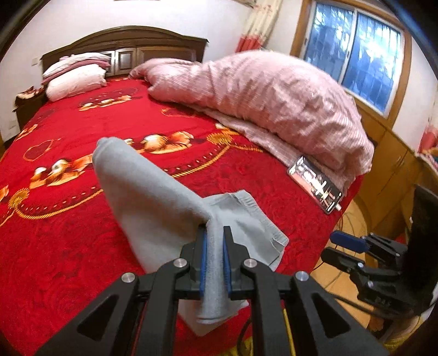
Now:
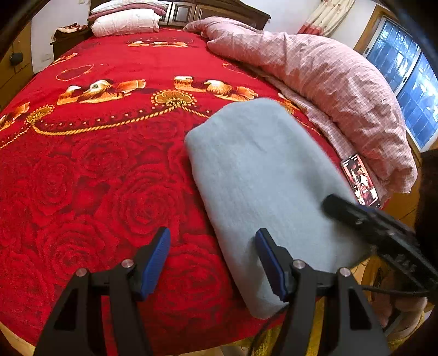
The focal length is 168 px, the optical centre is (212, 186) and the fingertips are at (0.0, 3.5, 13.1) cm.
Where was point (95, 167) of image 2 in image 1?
[70, 241]
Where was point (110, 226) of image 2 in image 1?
[89, 281]
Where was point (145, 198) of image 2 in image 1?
[108, 258]
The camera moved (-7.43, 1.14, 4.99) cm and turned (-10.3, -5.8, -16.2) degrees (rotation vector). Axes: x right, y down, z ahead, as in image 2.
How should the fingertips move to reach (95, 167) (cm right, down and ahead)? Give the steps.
In image 1: (70, 241)
Lens distortion: too large to triangulate
Depth by eye ≈ 16.0 cm
Right of the camera ≈ -13.6 cm
Down from the camera ≈ -2.2 cm
Offset = (right, down, depth) - fingertips = (-13.6, -2.2, 16.0) - (0.0, 3.5, 13.1) = (-13.6, -5.7, 2.9) cm
Would closing now pinch that exact spot? no
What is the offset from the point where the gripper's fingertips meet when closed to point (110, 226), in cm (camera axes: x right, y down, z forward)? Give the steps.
In image 1: (89, 281)
Lens distortion: too large to triangulate
Depth by eye ≈ 13.6 cm
Right of the camera ≈ -9.7 cm
Down from the camera ≈ 3.8 cm
Offset = (right, down, depth) - fingertips = (-9.7, 3.8, 13.6) - (0.0, 3.5, 13.1) = (-9.7, 0.3, 0.5) cm
Would closing now pinch that exact spot? no
